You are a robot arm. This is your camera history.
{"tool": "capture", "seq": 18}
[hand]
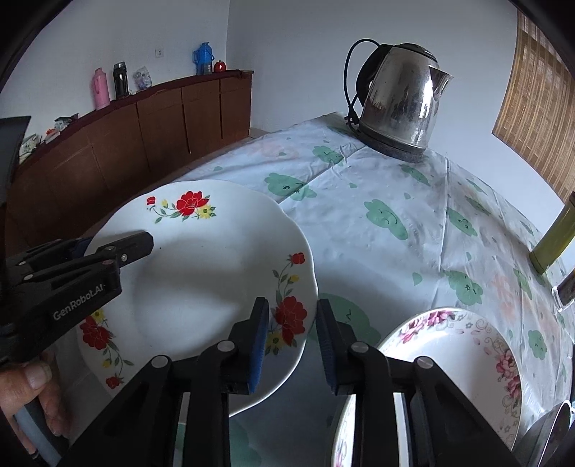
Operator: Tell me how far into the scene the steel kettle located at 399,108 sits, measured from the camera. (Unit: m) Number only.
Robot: 0.318
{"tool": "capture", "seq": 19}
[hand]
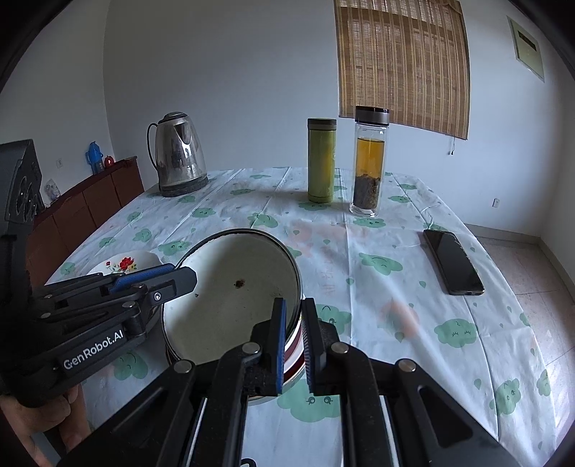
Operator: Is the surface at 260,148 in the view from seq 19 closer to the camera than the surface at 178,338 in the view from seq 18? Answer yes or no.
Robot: No
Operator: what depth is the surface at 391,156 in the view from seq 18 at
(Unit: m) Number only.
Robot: 0.365
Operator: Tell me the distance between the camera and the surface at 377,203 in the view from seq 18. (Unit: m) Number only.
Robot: 0.254
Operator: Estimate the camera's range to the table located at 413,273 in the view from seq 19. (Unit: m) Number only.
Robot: 0.288
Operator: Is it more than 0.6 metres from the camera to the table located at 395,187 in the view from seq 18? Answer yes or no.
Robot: No
